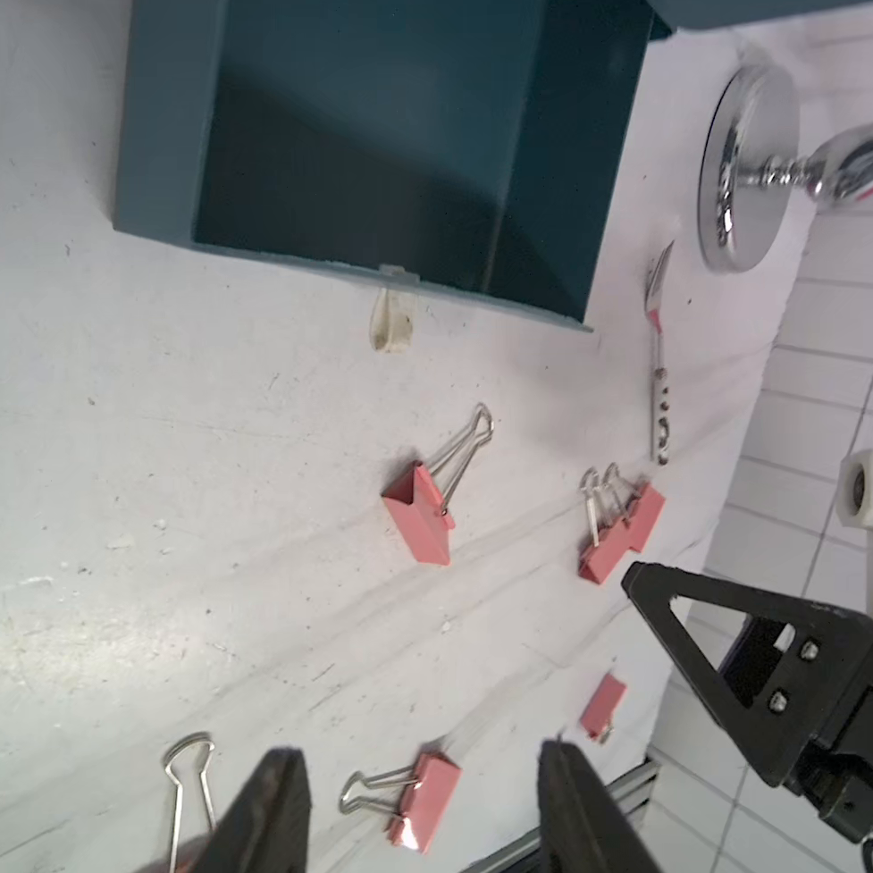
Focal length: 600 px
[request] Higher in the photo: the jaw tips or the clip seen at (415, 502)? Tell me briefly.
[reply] In the photo, the clip seen at (415, 502) appears higher than the jaw tips.
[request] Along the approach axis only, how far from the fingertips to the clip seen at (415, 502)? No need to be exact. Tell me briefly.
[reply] The clip seen at (415, 502): 188 millimetres.
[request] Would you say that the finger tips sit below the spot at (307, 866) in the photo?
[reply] No.
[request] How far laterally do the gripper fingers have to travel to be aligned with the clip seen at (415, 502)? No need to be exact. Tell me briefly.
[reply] Best guess: 6 millimetres to the right.
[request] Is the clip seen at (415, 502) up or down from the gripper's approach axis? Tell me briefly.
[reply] Go down.
